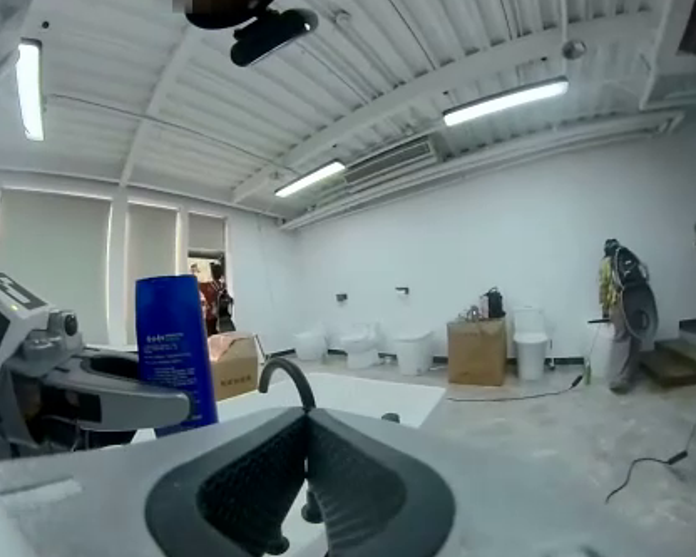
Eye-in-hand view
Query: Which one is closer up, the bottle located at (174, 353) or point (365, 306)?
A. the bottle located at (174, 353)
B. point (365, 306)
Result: A
